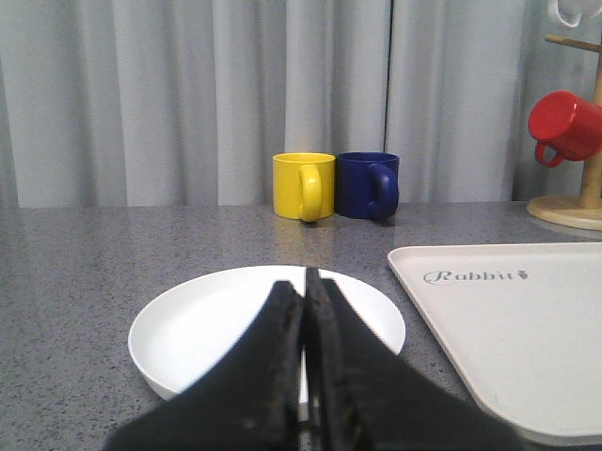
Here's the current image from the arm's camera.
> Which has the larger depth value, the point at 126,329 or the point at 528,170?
the point at 528,170
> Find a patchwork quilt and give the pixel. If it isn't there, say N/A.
N/A
